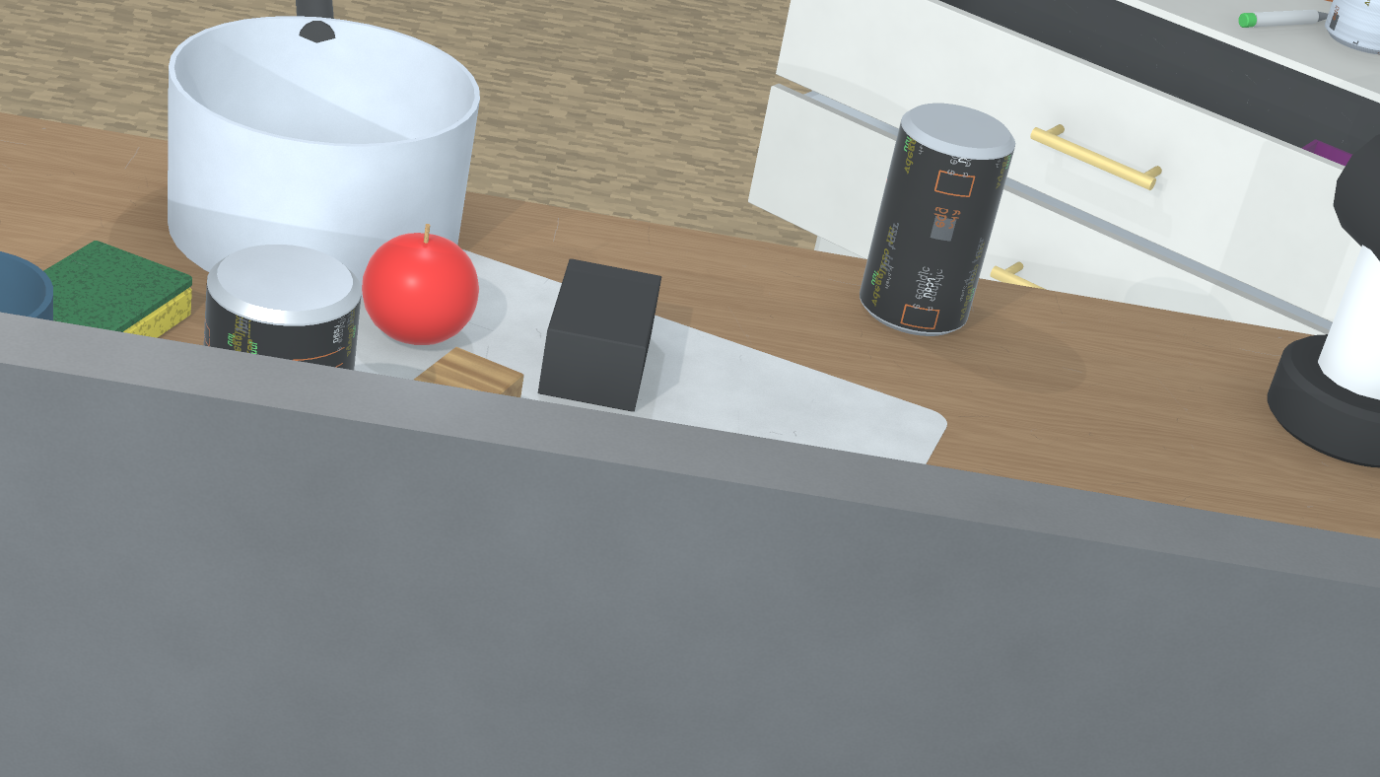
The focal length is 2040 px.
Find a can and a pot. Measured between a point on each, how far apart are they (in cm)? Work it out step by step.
Can: pixel (935, 218), depth ≈ 114.8 cm
Pot: pixel (318, 102), depth ≈ 122.2 cm
Difference in the image plane ≈ 36.9 cm
Depth difference = 122.2 - 114.8 = 7.4 cm
Straight-line distance = √(difference in the image plane² + depth difference²) = √(36.9² + 7.4²) = 37.6 cm
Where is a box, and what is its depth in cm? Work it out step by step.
Position in the image: (599, 335)
Edges: (549, 325), (649, 344)
Apparent size = √((649 - 549)² + (344 - 325)²) = 102 px
Real size ≈ 5.2 cm
Depth = focal length · real size / apparent size = 2040 · 5.2 / 102 = 104.0 cm
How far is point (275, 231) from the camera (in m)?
1.086
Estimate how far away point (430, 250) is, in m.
1.063
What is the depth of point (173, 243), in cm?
113.8
